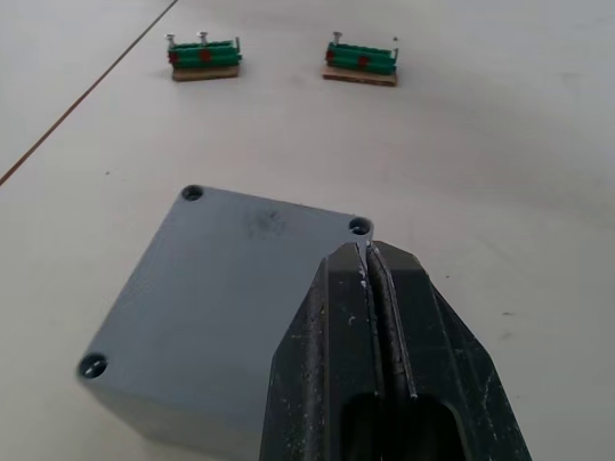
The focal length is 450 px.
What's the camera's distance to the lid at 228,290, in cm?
Depth: 13.8 centimeters.
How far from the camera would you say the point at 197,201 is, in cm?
16.1 centimeters or so.
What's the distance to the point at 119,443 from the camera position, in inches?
The point at 119,443 sits about 6.3 inches away.
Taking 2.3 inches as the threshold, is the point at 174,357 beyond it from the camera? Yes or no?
yes
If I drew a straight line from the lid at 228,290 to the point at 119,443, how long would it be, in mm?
Straight line: 74 millimeters.
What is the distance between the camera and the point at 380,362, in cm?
Its depth is about 6.4 centimeters.
